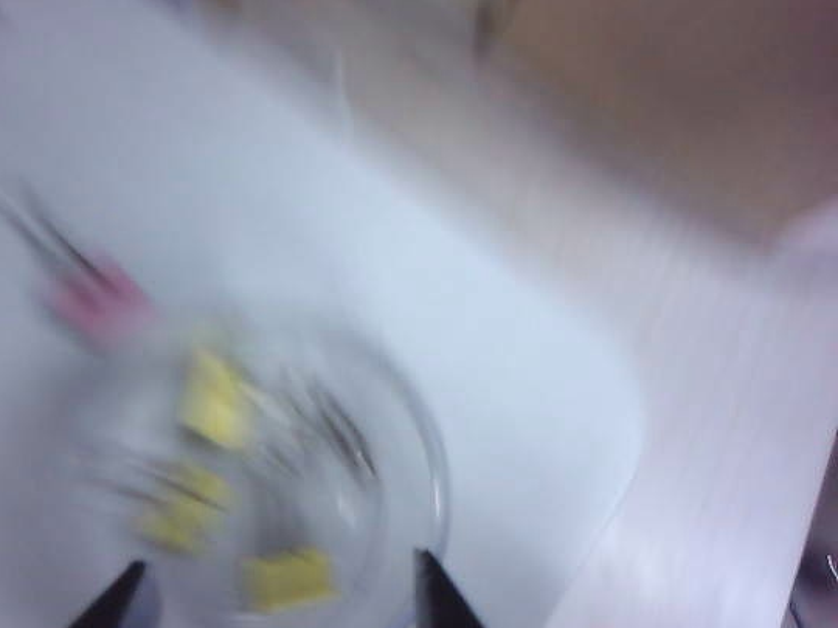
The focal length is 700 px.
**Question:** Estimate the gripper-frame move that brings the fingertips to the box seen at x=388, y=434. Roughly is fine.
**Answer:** Right: 21 millimeters, down: 95 millimeters, forward: 141 millimeters.

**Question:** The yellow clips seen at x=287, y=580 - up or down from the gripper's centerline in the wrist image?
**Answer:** Down.

